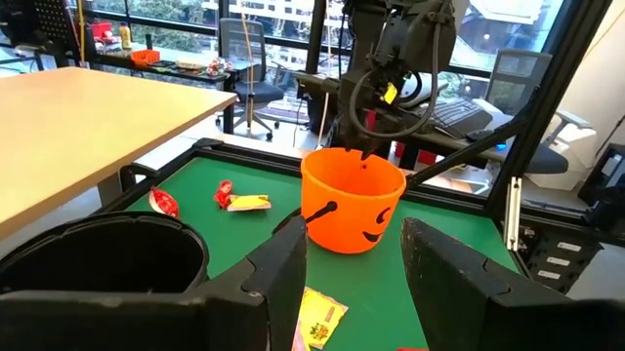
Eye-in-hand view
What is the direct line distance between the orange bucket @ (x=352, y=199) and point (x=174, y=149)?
Around 0.530 meters.
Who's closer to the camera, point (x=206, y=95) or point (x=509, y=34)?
Point (x=206, y=95).
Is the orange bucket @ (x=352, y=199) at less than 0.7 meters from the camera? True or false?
True.
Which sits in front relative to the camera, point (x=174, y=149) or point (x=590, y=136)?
Point (x=174, y=149).
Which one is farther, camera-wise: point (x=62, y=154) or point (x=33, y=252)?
Point (x=62, y=154).
